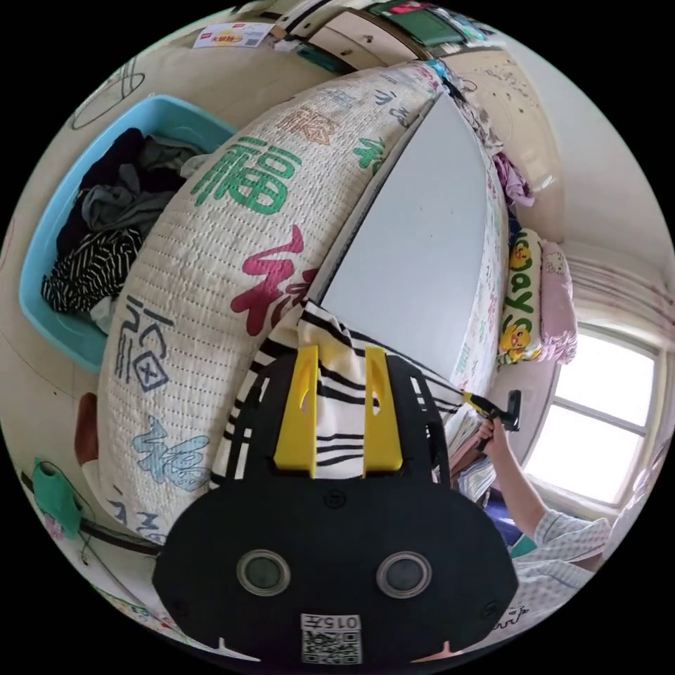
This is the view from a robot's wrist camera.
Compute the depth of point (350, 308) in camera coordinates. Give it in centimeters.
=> 19 cm
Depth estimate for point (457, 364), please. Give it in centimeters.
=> 44 cm
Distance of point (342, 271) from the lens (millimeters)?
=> 174 mm
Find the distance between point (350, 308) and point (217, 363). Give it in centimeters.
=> 13 cm
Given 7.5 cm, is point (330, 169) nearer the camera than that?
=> no
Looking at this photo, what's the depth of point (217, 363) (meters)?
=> 0.14 m
